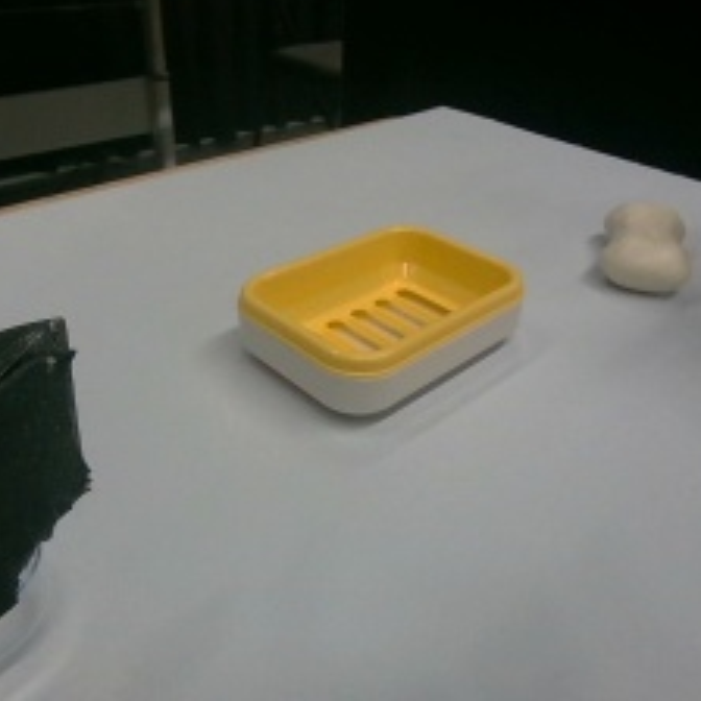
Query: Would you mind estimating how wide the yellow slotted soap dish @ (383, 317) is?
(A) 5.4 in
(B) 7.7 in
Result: (A) 5.4 in
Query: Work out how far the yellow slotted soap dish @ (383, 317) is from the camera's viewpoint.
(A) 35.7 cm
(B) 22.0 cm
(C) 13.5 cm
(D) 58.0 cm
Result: (A) 35.7 cm
